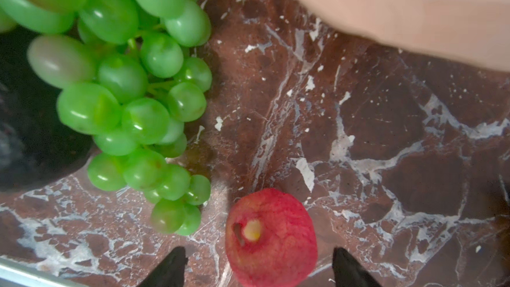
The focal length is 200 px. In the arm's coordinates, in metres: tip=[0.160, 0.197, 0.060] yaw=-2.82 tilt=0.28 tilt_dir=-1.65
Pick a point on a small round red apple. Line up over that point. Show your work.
Small round red apple: at (270, 235)
Where the gripper would land: (252, 241)
Offset right in the picture ≈ 0.010 m
Offset up in the picture ≈ 0.004 m
Picture right, in the arm's axes = (cos(yaw), sin(yaw)) = (cos(-2.82), sin(-2.82)) = (-0.949, -0.316)
Picture up, in the arm's axes = (-sin(yaw), cos(yaw)) = (0.316, -0.949)
Move = offset right × picture right + offset up × picture up = 0.010 × (-0.949, -0.316) + 0.004 × (0.316, -0.949) = (-0.008, -0.007) m
Goal = tip + move = (0.160, 0.197) + (-0.008, -0.007) = (0.152, 0.190) m
Length of the move = √((-0.008)² + (-0.007)²) = 0.011 m
Lined up already (within 0.02 m)? 0.011 < 0.02, so yes
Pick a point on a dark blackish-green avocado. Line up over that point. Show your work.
Dark blackish-green avocado: at (34, 151)
Where the gripper would land: (252, 241)
Offset right in the picture ≈ -0.088 m
Offset up in the picture ≈ 0.050 m
Picture right, in the arm's axes = (cos(yaw), sin(yaw)) = (cos(-2.82), sin(-2.82)) = (-0.949, -0.316)
Picture up, in the arm's axes = (-sin(yaw), cos(yaw)) = (0.316, -0.949)
Move = offset right × picture right + offset up × picture up = -0.088 × (-0.949, -0.316) + 0.050 × (0.316, -0.949) = (0.099, -0.020) m
Goal = tip + move = (0.160, 0.197) + (0.099, -0.020) = (0.259, 0.177) m
Length of the move = √(0.099² + (-0.020)²) = 0.101 m
Lined up already (within 0.02 m)? 0.101 ≥ 0.02, so no
